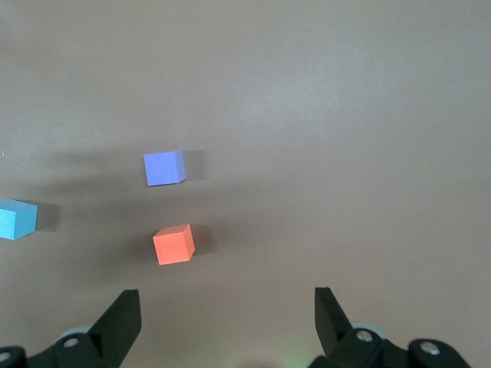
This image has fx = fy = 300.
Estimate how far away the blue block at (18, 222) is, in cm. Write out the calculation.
True span ≈ 8.0 cm
Opposite edges: (18, 201), (18, 238)
Span in pixels = 238 − 201 = 37 px
Distance from the camera = focal length × true span / span in pixels = 300 × 8.0 / 37 = 64.9 cm
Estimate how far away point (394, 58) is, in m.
0.578
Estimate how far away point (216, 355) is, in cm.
69.3
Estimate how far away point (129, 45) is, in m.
0.586
